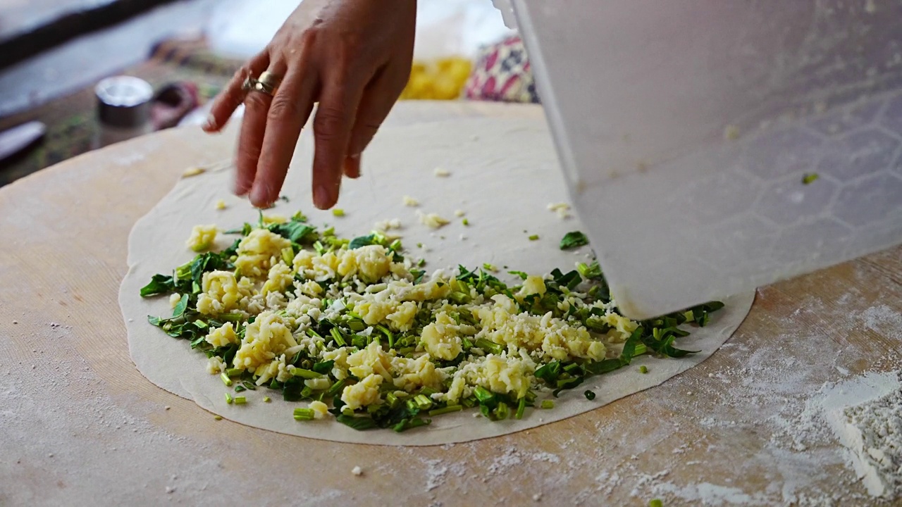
[INFO] grip width for the silver lid: 5 cm
[INFO] the rolled flat dough span: 42 cm
[INFO] the rolled flat dough depth estimate: 94 cm
[INFO] the silver lid camera distance: 130 cm
